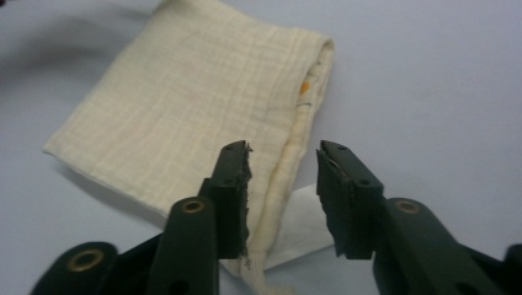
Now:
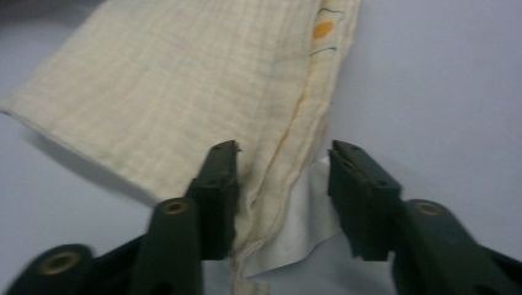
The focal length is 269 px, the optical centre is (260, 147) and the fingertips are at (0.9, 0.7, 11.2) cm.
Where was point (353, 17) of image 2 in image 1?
[325, 81]
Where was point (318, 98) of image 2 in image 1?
[298, 145]
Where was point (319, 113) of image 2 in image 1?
[300, 157]
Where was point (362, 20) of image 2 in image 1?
[333, 79]
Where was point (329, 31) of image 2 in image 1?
[306, 89]
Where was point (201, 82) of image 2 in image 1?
[206, 128]
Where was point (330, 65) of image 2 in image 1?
[306, 118]
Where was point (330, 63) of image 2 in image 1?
[306, 116]
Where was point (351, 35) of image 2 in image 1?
[322, 94]
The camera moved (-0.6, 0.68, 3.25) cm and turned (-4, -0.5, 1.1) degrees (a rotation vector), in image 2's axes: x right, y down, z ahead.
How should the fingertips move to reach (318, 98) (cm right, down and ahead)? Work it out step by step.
Match in image 1: (298, 145)
Lens distortion: small
Corrected for the turn = (298, 145) rotated by (4, 0.5, -1.1) degrees = (300, 125)
Parallax in y = 125 - 98 = 27 px
Pixels from centre = 125 - 147 = -22 px
Depth = (focal length × move down - pixels from centre × move ahead) / parallax = (269 × 0.68 - (-22) × 3.25) / 27 = (182.92 - (-71.5)) / 27 = 254.42 / 27 = 9.4 cm
Right of the camera = (x - centre x) × depth / focal length = (318 - 260) × 9.4 / 269 = 2.0 cm
Down from the camera = (y - centre y) × depth / focal length = (98 - 147) × 9.4 / 269 = -1.7 cm
Offset = (right, down, depth) - fingertips = (2.0, -1.7, 9.4) - (0.9, 0.7, 11.2) = (1.1, -2.4, -1.8) cm
Between the fingers? no
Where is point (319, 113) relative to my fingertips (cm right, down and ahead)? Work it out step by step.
Match in image 1: (300, 157)
Lens distortion: small
Corrected for the turn = (300, 157) rotated by (4, 0.5, -1.1) degrees = (302, 137)
Parallax in y = 137 - 113 = 24 px
Pixels from centre = 137 - 147 = -10 px
Depth = (focal length × move down - pixels from centre × move ahead) / parallax = (269 × 0.68 - (-10) × 3.25) / 24 = (182.92 - (-32.5)) / 24 = 215.42 / 24 = 9.0 cm
Right of the camera = (x - centre x) × depth / focal length = (319 - 260) × 9.0 / 269 = 2.0 cm
Down from the camera = (y - centre y) × depth / focal length = (113 - 147) × 9.0 / 269 = -1.1 cm
Offset = (right, down, depth) - fingertips = (2.0, -1.1, 9.0) - (0.9, 0.7, 11.2) = (1.1, -1.8, -2.2) cm
Between the fingers? no
